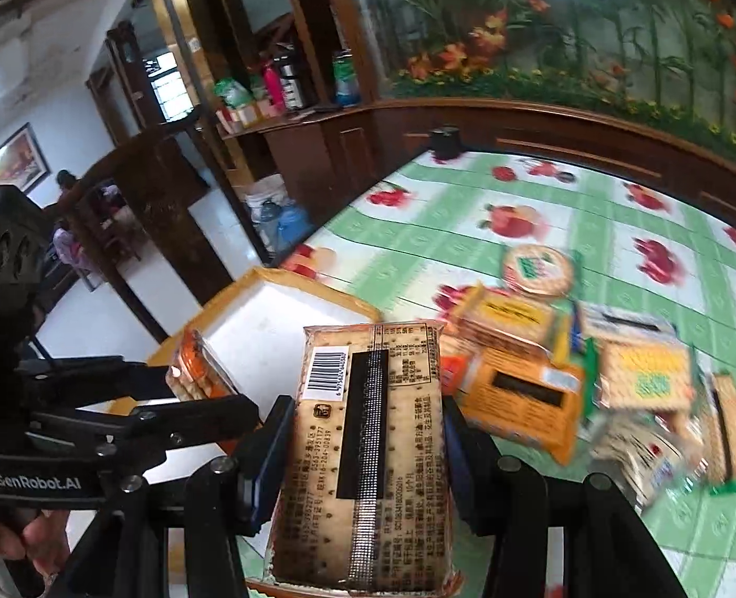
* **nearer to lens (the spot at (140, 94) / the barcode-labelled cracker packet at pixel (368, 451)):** the barcode-labelled cracker packet at pixel (368, 451)
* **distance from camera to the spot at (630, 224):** 12.9 in
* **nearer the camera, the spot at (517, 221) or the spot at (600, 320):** the spot at (600, 320)
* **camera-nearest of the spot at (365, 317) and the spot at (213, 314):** the spot at (365, 317)
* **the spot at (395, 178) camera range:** 20.9 in
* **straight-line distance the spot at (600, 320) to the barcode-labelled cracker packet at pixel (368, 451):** 8.9 in
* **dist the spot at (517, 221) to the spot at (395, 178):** 9.3 in
